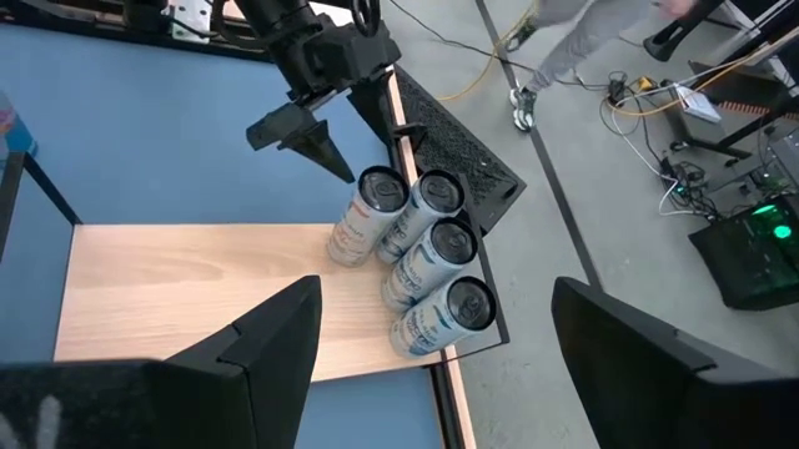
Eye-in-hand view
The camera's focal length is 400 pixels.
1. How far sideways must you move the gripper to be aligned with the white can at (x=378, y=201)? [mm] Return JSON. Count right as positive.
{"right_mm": -37}
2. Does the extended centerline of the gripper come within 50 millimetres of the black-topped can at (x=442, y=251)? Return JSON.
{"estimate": false}
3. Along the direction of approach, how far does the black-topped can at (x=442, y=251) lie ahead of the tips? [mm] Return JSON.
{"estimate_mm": 275}
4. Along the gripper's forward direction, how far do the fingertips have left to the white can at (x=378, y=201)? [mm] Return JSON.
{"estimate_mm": 294}
